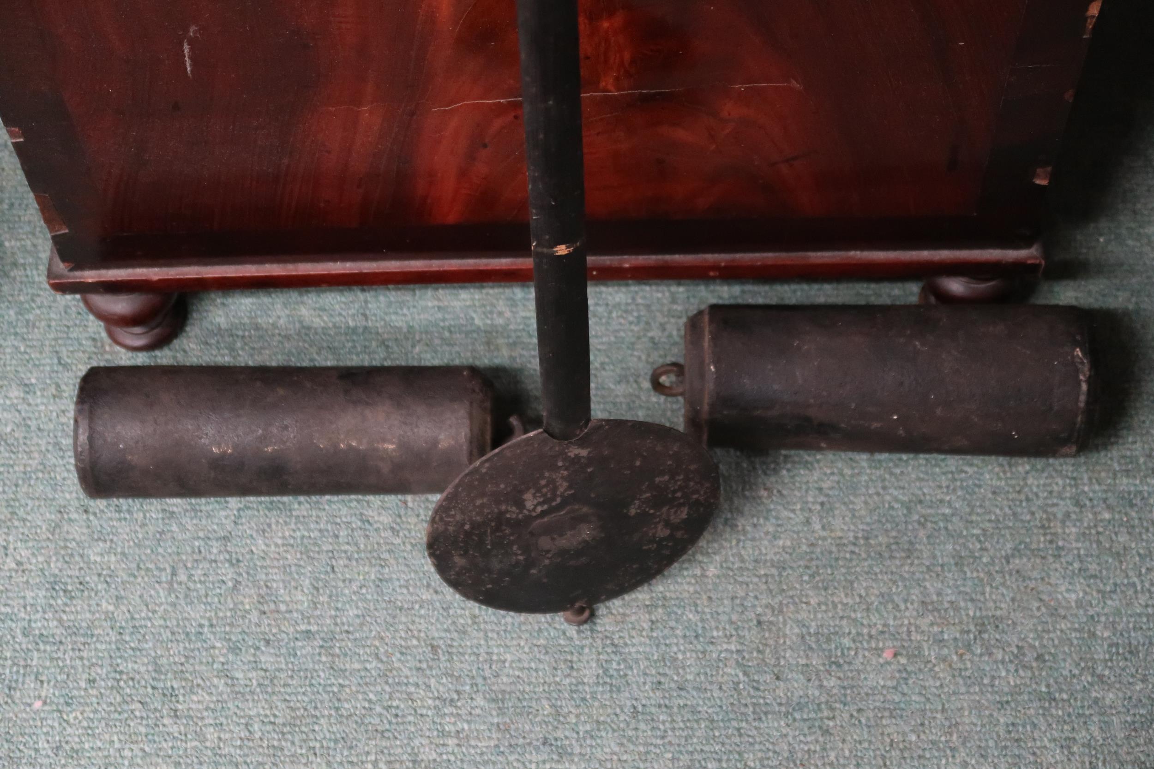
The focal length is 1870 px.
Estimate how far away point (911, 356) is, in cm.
88.6
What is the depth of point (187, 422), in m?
0.89
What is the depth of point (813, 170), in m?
0.88
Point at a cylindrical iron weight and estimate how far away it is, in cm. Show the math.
Pixel: (890, 377)
Edges: (654, 374), (1094, 381)
Span in the image = √((1094 − 654)² + (381 − 374)²) = 440 px
Physical span ≈ 20.9 cm
Depth = focal length × physical span / span in the image = 1870 × 20.9 / 440 = 88.8 cm
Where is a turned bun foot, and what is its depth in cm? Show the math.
Pixel: (970, 291)
Edges: (917, 295), (1024, 289)
Span in the image = √((1024 − 917)² + (295 − 289)²) = 107 px
Physical span ≈ 5.4 cm
Depth = focal length × physical span / span in the image = 1870 × 5.4 / 107 = 94.4 cm
